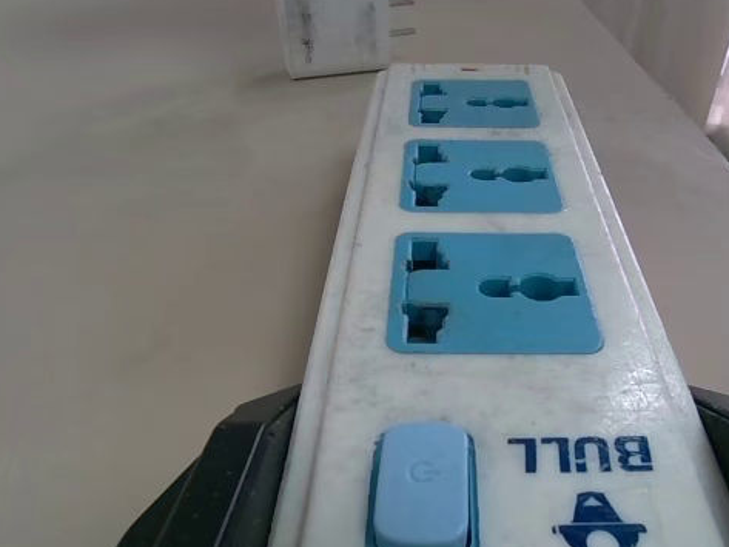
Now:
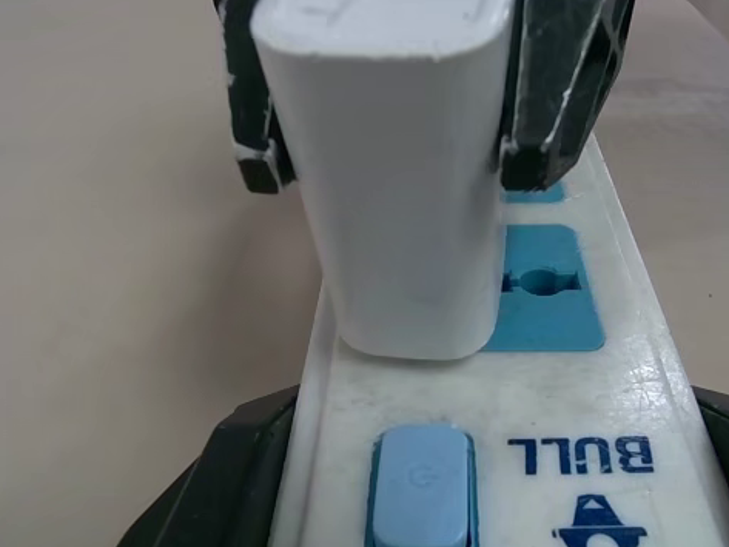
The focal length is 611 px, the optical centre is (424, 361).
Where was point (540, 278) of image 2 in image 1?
[539, 284]
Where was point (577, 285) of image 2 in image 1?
[575, 291]
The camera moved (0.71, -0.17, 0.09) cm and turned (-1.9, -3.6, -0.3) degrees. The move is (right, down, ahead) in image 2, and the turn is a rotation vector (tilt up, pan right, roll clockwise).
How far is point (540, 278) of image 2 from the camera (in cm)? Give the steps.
In image 1: (539, 284)
Lens distortion: small
Without the rotation = (539, 284) rotated by (1.9, 3.6, 0.3) degrees = (580, 263)
Parallax in x = 580 - 540 = 40 px
Pixels from centre = 580 - 424 = 156 px
Depth = (focal length * move right - pixels from centre * move ahead) / parallax = (611 * 0.71 - 156 * 0.09) / 40 = (433.81 - 14.04) / 40 = 419.77 / 40 = 10.5 cm
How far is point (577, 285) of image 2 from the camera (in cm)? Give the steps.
In image 1: (575, 291)
Lens distortion: small
Without the rotation = (575, 291) rotated by (1.9, 3.6, 0.3) degrees = (618, 270)
Parallax in x = 618 - 577 = 41 px
Pixels from centre = 618 - 424 = 194 px
Depth = (focal length * move right - pixels from centre * move ahead) / parallax = (611 * 0.71 - 194 * 0.09) / 41 = (433.81 - 17.46) / 41 = 416.35 / 41 = 10.2 cm
